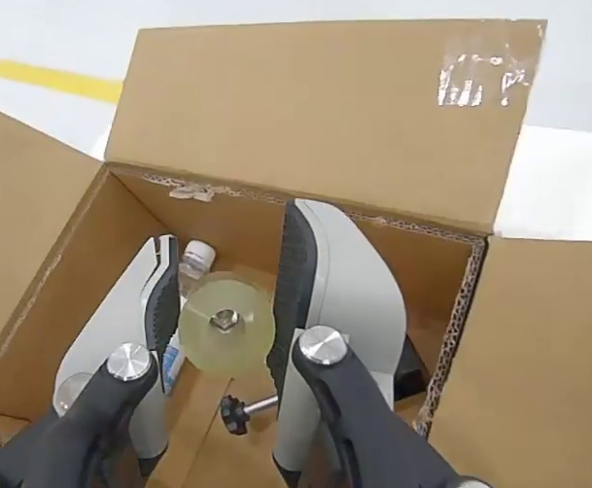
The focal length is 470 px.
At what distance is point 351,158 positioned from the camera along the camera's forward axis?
29.8 cm

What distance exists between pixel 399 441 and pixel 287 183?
244 mm

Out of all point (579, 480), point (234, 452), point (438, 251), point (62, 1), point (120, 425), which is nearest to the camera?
point (120, 425)

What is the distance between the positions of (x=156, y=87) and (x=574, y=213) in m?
0.36

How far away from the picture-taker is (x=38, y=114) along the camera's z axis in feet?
5.52

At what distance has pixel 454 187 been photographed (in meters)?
0.27

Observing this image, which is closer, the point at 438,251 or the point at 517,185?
the point at 438,251

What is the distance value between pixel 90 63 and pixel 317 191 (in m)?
1.77

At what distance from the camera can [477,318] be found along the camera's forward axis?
0.826 feet

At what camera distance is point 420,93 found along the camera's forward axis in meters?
0.29

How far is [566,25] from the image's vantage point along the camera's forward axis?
50.31 inches

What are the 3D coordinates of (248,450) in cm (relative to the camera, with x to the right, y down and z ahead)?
(-4.1, 17.9, 40.8)

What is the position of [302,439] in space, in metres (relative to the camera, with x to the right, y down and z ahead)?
(0.001, 0.038, 0.093)

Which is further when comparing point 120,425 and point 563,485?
point 563,485

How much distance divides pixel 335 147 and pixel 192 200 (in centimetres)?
13.8

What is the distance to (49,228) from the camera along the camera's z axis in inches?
14.30

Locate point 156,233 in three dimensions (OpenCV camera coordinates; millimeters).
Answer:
(-136, -2, 455)

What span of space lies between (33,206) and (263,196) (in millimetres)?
198

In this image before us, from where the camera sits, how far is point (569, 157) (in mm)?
436

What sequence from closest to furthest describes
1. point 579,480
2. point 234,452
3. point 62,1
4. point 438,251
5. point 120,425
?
point 120,425
point 579,480
point 438,251
point 234,452
point 62,1

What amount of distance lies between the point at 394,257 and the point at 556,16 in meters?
1.30

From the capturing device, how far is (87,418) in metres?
0.07
